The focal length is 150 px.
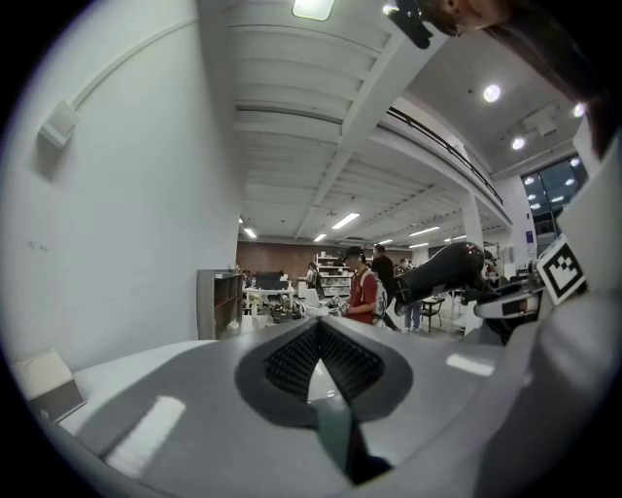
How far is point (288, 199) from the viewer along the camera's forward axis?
10.678 feet

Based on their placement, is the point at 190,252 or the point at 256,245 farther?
the point at 256,245

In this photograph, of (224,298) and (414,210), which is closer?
(224,298)

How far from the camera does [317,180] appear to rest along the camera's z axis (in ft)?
8.232

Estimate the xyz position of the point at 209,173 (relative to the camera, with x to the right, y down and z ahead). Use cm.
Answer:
(-79.2, -55.7, 90.8)

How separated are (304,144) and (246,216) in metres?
3.063

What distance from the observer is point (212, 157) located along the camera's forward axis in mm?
888

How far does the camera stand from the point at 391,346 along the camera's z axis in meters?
0.060

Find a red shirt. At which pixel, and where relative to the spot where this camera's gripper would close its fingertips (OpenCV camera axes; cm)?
[365,291], offset (53.2, 40.8, 132.4)

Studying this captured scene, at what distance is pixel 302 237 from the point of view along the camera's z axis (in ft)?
16.092

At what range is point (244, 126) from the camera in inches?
45.03

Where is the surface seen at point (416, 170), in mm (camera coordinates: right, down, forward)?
(1442, -1071, 1674)

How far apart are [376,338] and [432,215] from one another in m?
5.150

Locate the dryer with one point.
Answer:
(442, 272)

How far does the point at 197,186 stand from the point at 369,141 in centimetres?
163.6

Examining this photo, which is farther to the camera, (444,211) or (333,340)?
(444,211)

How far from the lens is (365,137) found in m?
1.247

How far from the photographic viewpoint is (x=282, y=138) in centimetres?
155.7

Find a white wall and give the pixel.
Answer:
(127, 243)

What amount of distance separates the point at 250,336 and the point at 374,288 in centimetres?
155.6
